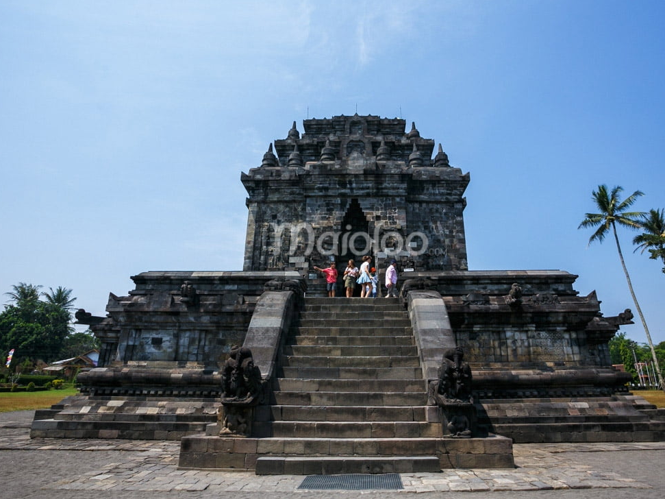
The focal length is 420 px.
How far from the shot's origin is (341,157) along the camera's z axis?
2195 centimetres

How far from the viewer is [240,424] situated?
6.60 meters

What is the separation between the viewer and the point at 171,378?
9.39 meters

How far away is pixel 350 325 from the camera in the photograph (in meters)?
10.1

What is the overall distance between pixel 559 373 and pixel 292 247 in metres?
14.3

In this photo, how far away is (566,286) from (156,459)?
11033mm

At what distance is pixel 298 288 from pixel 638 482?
7.84 meters

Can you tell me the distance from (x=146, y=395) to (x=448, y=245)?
15197mm

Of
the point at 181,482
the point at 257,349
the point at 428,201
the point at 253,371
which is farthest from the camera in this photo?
the point at 428,201

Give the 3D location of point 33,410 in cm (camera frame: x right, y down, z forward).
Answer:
(-1161, 628, 1745)

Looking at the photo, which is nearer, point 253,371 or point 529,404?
point 253,371

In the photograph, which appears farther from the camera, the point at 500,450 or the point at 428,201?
the point at 428,201

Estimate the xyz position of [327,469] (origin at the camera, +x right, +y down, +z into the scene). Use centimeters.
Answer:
(-5, 296, 578)

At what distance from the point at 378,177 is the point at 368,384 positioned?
13682 millimetres

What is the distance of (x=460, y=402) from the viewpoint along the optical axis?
21.0 ft

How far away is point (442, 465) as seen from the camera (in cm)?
601

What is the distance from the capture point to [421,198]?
21175mm

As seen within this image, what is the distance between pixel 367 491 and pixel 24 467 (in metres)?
5.07

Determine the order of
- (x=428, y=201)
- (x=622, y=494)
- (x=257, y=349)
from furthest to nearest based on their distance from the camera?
(x=428, y=201), (x=257, y=349), (x=622, y=494)

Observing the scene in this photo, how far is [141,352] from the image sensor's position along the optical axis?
1011 centimetres

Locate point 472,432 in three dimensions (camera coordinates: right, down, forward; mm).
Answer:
(2140, 2784, 6415)

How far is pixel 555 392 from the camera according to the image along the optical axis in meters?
8.74

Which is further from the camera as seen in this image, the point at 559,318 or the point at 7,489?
the point at 559,318
